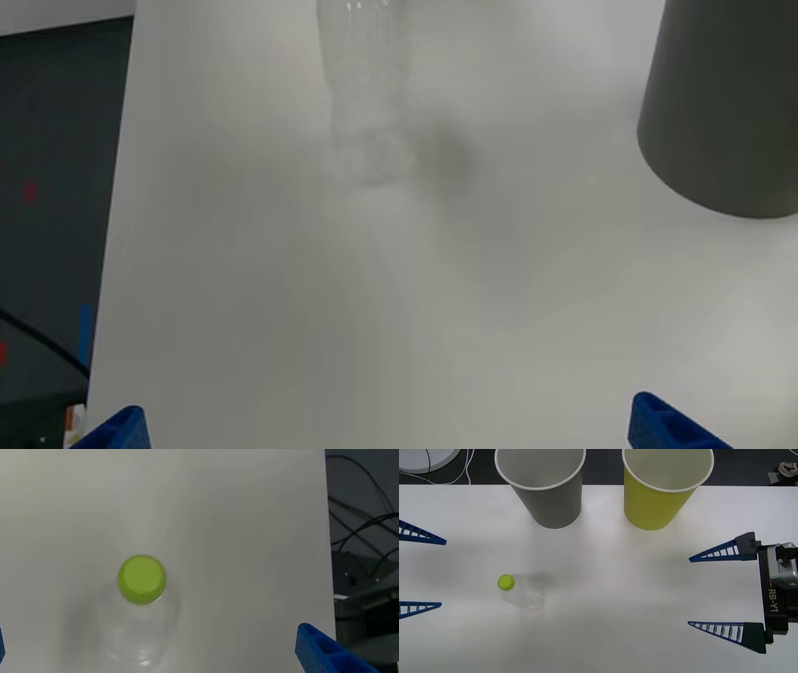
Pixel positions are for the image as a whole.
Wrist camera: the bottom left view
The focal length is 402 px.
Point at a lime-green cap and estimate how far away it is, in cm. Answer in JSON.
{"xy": [142, 579], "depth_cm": 25.1}
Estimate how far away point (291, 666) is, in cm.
42.9
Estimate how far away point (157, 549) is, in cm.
49.2
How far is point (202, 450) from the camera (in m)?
0.579
